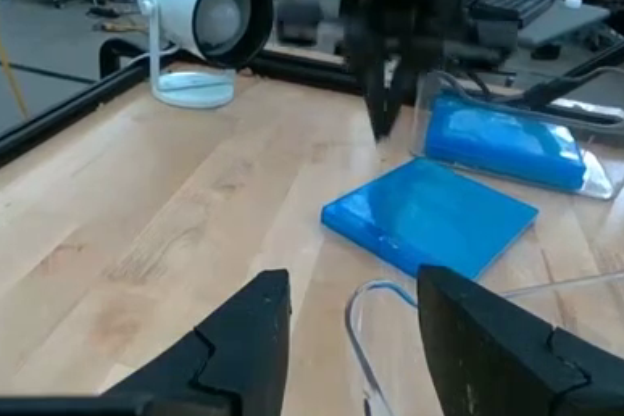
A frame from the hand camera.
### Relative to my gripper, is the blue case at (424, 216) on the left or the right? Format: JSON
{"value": "right"}

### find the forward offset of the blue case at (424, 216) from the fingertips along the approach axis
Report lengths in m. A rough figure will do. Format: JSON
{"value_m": 0.34}

